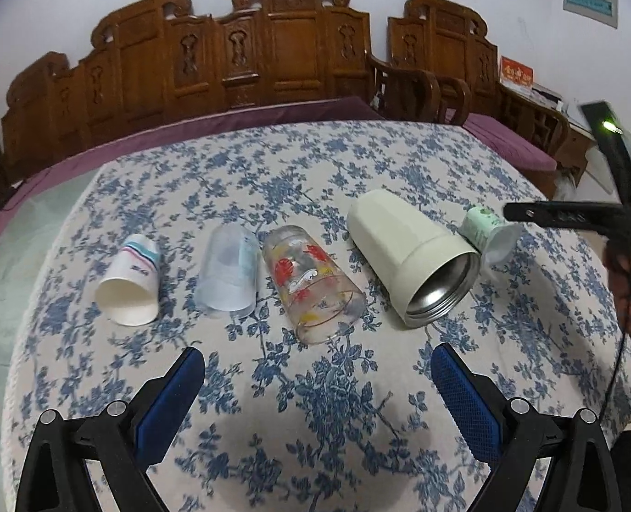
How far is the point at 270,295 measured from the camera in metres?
0.28

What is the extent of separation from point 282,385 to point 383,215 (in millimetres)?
182

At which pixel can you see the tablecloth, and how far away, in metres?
[319, 177], 0.446 metres

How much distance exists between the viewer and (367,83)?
1130 millimetres

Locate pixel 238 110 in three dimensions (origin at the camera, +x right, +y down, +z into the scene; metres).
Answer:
(-0.341, -0.650, 1.100)

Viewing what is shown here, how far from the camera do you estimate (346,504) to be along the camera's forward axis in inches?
5.81

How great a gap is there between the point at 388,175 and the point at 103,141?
1.35 meters

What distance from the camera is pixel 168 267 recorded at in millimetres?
310

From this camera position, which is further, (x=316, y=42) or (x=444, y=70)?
(x=444, y=70)

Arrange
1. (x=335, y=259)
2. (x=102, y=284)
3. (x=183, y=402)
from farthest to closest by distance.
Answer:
(x=335, y=259) > (x=102, y=284) > (x=183, y=402)

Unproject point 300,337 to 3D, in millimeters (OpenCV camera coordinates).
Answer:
(-14, 74, 250)

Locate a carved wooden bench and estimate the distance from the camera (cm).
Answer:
(272, 49), 98.7 cm

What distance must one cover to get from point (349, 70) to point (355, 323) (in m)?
1.24

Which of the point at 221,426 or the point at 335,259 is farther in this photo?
the point at 335,259

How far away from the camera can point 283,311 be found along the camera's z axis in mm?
271

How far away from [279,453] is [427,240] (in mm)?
209

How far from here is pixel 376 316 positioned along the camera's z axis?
0.27 m

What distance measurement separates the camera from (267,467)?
0.556ft

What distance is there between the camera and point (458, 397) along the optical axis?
85 mm
